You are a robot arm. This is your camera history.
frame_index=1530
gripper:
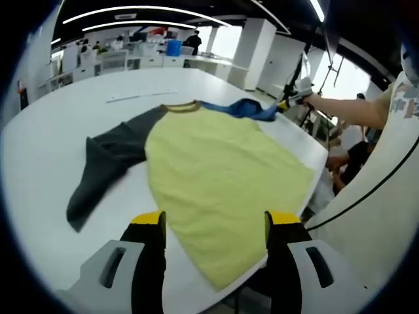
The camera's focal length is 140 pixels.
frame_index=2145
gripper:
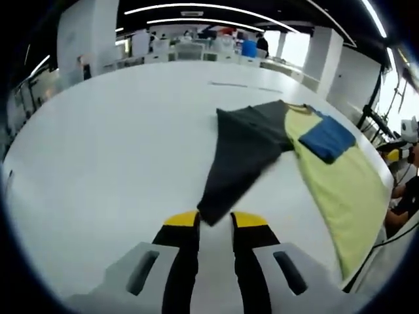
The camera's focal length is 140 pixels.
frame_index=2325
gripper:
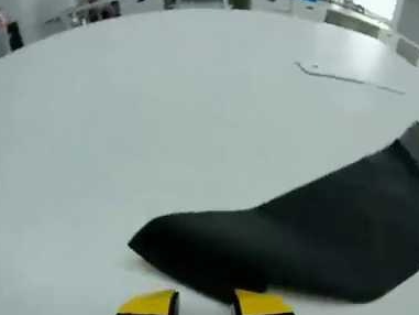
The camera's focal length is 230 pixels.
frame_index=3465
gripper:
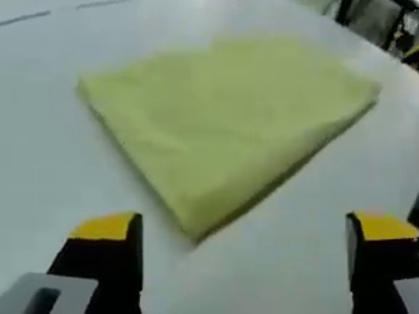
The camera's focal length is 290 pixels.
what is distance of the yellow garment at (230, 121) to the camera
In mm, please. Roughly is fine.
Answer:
302 millimetres
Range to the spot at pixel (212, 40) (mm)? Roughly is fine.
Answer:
420 millimetres
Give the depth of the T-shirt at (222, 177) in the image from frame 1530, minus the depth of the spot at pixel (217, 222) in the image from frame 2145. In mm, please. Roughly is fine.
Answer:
118 millimetres
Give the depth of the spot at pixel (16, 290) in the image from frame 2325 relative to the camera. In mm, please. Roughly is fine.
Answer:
107 millimetres
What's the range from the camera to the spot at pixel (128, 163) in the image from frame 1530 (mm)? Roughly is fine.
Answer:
206 millimetres
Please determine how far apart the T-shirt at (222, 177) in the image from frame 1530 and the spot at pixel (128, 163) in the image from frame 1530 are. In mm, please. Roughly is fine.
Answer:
167 millimetres
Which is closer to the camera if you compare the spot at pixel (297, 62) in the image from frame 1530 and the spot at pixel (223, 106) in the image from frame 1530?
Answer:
the spot at pixel (223, 106) in the image from frame 1530
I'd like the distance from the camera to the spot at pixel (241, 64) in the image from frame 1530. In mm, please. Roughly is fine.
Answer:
3537 millimetres
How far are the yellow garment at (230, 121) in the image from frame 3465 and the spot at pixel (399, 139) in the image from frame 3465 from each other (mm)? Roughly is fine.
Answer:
235 millimetres
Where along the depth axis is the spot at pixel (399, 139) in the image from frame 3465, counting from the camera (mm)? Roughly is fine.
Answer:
331 millimetres
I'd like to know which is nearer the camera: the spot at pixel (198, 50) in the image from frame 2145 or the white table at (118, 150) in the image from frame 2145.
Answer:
the white table at (118, 150) in the image from frame 2145
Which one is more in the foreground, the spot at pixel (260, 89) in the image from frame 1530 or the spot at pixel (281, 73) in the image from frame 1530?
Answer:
the spot at pixel (281, 73) in the image from frame 1530
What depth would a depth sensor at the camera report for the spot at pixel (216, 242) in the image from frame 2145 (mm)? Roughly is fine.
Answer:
108 millimetres
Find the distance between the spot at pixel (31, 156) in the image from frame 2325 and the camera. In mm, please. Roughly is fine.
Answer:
206 millimetres
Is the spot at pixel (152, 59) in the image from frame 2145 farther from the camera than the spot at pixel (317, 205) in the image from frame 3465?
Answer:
yes
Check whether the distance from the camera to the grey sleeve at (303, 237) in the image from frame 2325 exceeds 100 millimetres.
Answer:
yes
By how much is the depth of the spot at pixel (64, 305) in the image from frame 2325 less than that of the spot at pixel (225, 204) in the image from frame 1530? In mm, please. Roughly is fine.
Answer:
95 millimetres
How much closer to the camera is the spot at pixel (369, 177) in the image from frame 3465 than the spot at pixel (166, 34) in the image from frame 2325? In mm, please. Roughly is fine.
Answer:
204 millimetres
